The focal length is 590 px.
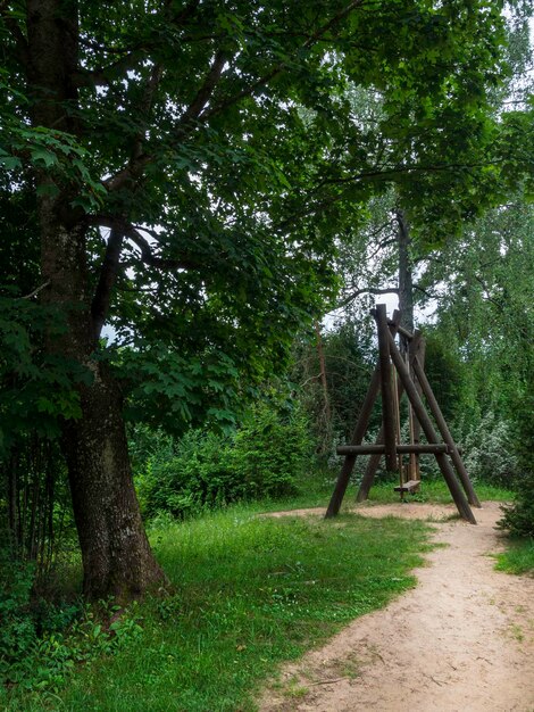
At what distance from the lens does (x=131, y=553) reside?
5.37m

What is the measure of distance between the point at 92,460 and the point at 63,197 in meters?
2.39

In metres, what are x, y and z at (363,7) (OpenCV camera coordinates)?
(0.98, -3.57, 6.07)

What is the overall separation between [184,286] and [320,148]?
2857 millimetres

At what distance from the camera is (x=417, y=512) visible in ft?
35.0

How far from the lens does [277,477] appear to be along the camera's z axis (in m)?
14.6

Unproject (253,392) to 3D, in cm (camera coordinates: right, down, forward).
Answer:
(-14, 39, 623)

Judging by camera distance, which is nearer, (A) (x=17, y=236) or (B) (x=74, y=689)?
(B) (x=74, y=689)

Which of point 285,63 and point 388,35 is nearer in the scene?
point 285,63

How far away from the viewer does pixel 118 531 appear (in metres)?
5.34

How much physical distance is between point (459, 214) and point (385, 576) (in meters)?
4.35

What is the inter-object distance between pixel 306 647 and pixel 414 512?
260 inches

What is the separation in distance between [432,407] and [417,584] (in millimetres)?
5934

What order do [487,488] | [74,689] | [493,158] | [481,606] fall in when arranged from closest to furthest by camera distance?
[74,689] < [481,606] < [493,158] < [487,488]

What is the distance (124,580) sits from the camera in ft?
17.3

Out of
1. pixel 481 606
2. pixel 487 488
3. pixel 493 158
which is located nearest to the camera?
pixel 481 606

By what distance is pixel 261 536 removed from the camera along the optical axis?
870 cm

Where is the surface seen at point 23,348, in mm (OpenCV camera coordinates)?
(-1584, -48, 3850)

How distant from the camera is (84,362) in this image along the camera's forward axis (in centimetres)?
525

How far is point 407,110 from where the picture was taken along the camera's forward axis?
6.85m

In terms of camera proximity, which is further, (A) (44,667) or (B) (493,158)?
(B) (493,158)

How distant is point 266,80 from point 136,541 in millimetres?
4347

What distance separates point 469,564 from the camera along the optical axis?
6871 millimetres
